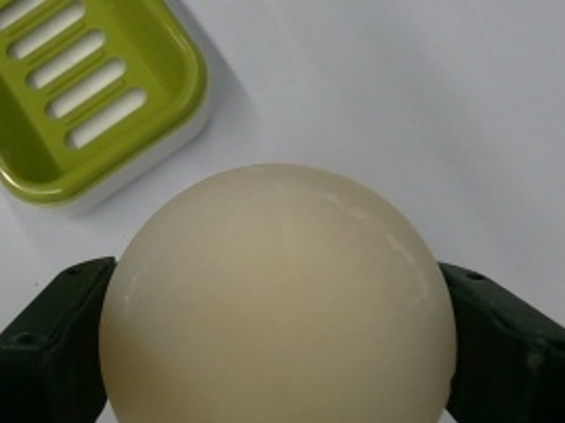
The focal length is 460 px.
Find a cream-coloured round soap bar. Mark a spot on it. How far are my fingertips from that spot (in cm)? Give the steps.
Where the fingertips would meet: at (258, 278), depth ≈ 11.2 cm
Cream-coloured round soap bar: at (276, 341), depth ≈ 7.5 cm
Ahead = object depth − fingertip depth = 7.5 − 11.2 = -3.7 cm
Right of the fingertips ≈ 0.0 cm
Down from the fingertips ≈ 0.8 cm
Total distance = √(ahead² + right² + down²) = √((-3.7)² + 0.0² + 0.8²) = 3.8 cm
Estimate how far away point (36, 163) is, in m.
0.191
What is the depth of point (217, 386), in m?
0.076
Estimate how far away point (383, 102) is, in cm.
20.5
